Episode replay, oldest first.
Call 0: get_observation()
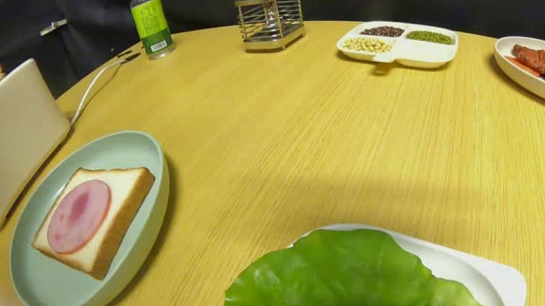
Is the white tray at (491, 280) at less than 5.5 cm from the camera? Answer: no
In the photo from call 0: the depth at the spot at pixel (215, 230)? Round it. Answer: 22 cm
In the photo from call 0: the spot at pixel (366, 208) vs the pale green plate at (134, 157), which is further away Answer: the pale green plate at (134, 157)
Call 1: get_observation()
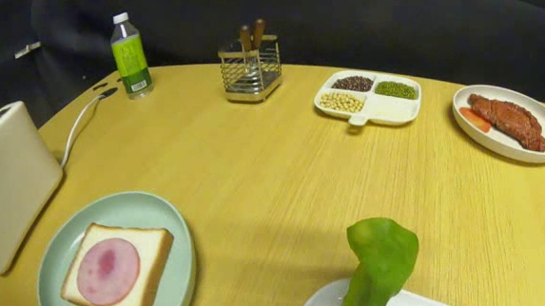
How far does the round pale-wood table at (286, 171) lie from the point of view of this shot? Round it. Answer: 37 cm
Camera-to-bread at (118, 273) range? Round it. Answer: 25 cm
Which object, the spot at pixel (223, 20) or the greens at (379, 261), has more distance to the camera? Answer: the spot at pixel (223, 20)
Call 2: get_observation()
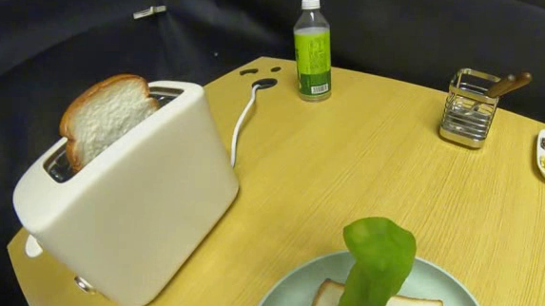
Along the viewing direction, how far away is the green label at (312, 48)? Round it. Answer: 52 cm
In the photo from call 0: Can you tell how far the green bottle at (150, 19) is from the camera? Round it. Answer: 56 cm
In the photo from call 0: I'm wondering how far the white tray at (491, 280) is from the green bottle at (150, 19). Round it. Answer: 71 cm
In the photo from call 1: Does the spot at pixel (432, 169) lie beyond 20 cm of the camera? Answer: yes
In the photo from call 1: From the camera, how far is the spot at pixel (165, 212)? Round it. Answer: 31 cm
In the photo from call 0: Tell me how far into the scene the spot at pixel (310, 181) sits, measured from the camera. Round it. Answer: 23 cm
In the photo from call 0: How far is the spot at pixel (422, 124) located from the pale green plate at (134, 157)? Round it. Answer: 28 cm
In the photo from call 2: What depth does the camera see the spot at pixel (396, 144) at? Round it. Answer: 44 cm
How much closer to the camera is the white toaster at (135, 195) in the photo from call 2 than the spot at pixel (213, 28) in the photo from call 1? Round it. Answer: 48 cm
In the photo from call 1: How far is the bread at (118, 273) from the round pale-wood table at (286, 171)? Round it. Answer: 23 cm
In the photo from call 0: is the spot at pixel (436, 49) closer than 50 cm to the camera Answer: yes
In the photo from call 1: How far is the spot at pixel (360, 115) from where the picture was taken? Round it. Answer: 42 cm
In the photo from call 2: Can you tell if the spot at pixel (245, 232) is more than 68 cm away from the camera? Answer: no
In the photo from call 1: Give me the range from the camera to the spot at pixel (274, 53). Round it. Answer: 55 cm
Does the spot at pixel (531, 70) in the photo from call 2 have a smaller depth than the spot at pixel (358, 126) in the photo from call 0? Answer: no
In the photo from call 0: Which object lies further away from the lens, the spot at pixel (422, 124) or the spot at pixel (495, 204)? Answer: the spot at pixel (422, 124)
